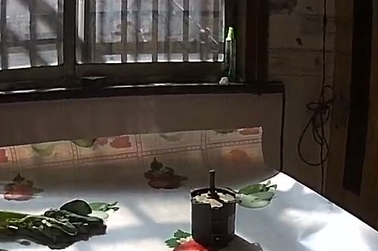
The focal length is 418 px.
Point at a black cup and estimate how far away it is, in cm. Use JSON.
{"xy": [213, 215], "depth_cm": 51.5}
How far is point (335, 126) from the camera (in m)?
1.626
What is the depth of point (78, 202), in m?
0.572
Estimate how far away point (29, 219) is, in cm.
52.9
